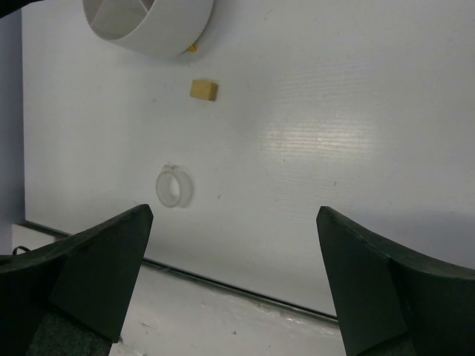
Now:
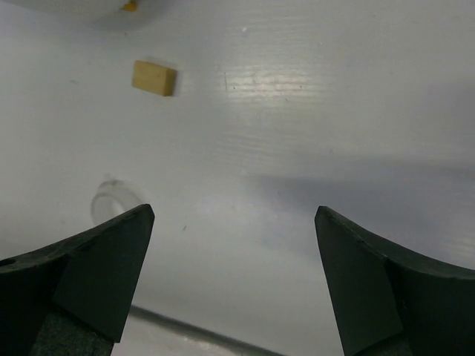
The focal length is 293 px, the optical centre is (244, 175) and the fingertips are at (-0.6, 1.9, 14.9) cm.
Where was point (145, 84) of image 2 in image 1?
[198, 94]
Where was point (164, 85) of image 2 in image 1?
[209, 93]
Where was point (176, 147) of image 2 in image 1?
[215, 136]
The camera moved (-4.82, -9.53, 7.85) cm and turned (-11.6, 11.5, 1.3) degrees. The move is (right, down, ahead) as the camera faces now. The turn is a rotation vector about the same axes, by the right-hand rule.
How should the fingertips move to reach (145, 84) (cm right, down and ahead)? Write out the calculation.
Match in image 1: (198, 94)
Lens distortion: small
With the camera's turn undone = (198, 94) rotated by (11.6, -11.5, -1.3) degrees = (125, 20)
Parallax in y = 20 - 84 = -64 px
Pixels from centre = 20 - 175 = -155 px
Depth = (focal length * move down - pixels from centre * move ahead) / parallax = (293 * (-9.53) - (-155) * 7.85) / (-64) = (-2792.29 - (-1216.75)) / (-64) = -1575.54 / (-64) = 24.6 cm
Right of the camera = (x - centre x) * depth / focal length = (145 - 244) * 24.6 / 293 = -8.3 cm
Down from the camera = (y - centre y) * depth / focal length = (84 - 175) * 24.6 / 293 = -7.6 cm
Offset = (right, down, depth) - fingertips = (-8.3, -7.6, 24.6) - (-0.6, 1.9, 14.9) = (-7.7, -9.5, 9.7) cm
If I closed now, would that point be between the fingertips? no
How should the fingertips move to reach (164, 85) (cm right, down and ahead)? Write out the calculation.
Match in image 1: (209, 93)
Lens distortion: small
With the camera's turn undone = (209, 93) rotated by (11.6, -11.5, -1.3) degrees = (138, 20)
Parallax in y = 20 - 85 = -65 px
Pixels from centre = 20 - 175 = -155 px
Depth = (focal length * move down - pixels from centre * move ahead) / parallax = (293 * (-9.53) - (-155) * 7.85) / (-65) = (-2792.29 - (-1216.75)) / (-65) = -1575.54 / (-65) = 24.2 cm
Right of the camera ~ -6.6 cm
Down from the camera ~ -7.6 cm
Offset = (right, down, depth) - fingertips = (-6.6, -7.6, 24.2) - (-0.6, 1.9, 14.9) = (-6.0, -9.5, 9.3) cm
If I closed now, would that point be between the fingertips? no
